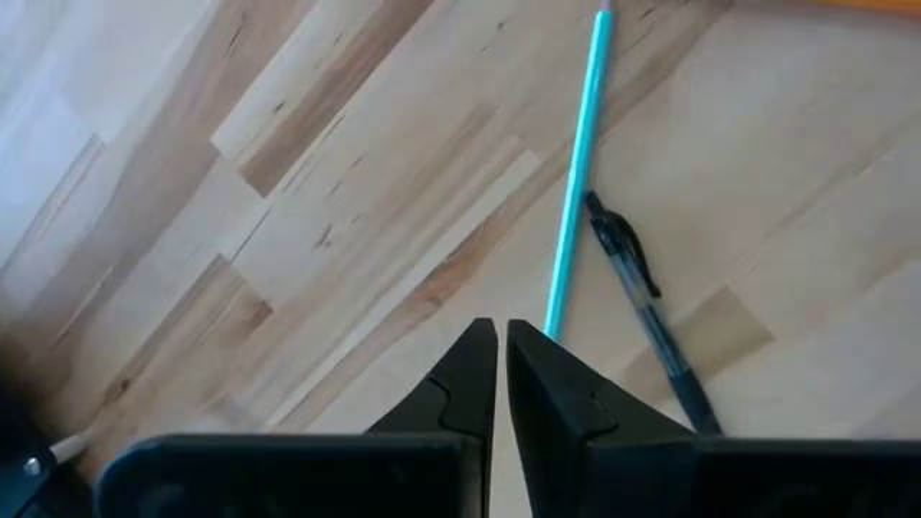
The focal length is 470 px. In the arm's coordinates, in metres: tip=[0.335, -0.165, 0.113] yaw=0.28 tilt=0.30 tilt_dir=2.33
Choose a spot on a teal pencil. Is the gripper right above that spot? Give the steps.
Teal pencil: at (577, 171)
Where the gripper would land: (519, 283)
Offset right in the image ≈ 0.025 m
Offset up in the image ≈ 0.051 m
Image right, in the arm's axes = (cos(yaw), sin(yaw)) = (cos(0.28), sin(0.28)) = (0.961, 0.276)
Image up, in the arm's axes = (-sin(yaw), cos(yaw)) = (-0.276, 0.961)
Move = offset right * image right + offset up * image up = 0.025 * (0.961, 0.276) + 0.051 * (-0.276, 0.961) = (0.010, 0.056) m
New position = tip + move = (0.335, -0.165) + (0.010, 0.056) = (0.345, -0.109) m
Length of the move = sqrt(0.010^2 + 0.056^2) = 0.057 m
Lined up (within 0.02 m)? 0.057 >= 0.02, so no
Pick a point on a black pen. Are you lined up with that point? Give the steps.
Black pen: at (651, 312)
Where the gripper would land: (519, 283)
Offset right in the image ≈ 0.057 m
Offset up in the image ≈ -0.011 m
Image right, in the arm's axes = (cos(yaw), sin(yaw)) = (cos(0.28), sin(0.28)) = (0.961, 0.276)
Image up, in the arm's axes = (-sin(yaw), cos(yaw)) = (-0.276, 0.961)
Move = offset right * image right + offset up * image up = 0.057 * (0.961, 0.276) + (-0.011) * (-0.276, 0.961) = (0.058, 0.005) m
New position = tip + move = (0.335, -0.165) + (0.058, 0.005) = (0.393, -0.160) m
Length of the move = sqrt(0.058^2 + 0.005^2) = 0.058 m
Lined up (within 0.02 m)? 0.058 >= 0.02, so no
